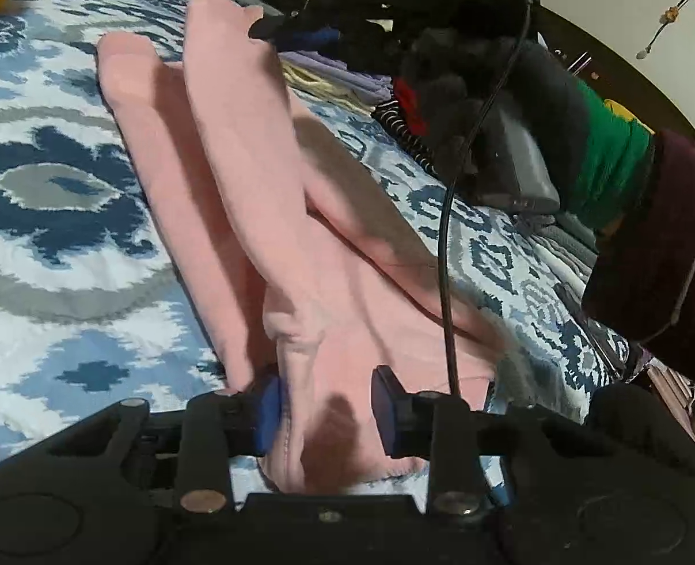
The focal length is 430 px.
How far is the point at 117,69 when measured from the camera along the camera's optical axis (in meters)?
0.236

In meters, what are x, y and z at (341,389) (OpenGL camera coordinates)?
(-0.002, -0.044, -0.173)

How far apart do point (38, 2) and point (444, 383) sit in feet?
1.600

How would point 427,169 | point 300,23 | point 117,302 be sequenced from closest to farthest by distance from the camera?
point 117,302, point 300,23, point 427,169

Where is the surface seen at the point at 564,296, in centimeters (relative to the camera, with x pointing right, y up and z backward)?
(30.3, -2.1, -54.6)

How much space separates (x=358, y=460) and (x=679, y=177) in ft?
0.744

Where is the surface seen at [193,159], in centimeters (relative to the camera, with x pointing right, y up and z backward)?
(-8.3, 6.6, -21.6)

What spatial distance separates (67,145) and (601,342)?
634 mm

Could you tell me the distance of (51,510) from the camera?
0.048 m

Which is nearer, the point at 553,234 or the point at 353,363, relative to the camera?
the point at 353,363

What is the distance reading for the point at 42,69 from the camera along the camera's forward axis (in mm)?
206

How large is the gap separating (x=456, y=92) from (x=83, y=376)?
0.697 ft

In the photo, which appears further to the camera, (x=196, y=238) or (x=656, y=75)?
(x=656, y=75)

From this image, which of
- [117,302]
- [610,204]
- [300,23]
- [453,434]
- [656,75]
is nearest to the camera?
[453,434]

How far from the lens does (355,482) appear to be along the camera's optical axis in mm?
147

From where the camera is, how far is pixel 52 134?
0.571 feet

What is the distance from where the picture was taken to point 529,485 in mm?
62

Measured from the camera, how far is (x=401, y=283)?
0.890 ft

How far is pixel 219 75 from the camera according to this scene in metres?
0.207

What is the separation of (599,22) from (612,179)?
1.401 meters

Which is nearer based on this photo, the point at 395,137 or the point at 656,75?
the point at 395,137

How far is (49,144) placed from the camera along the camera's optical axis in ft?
0.551

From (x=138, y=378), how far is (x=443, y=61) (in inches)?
8.15
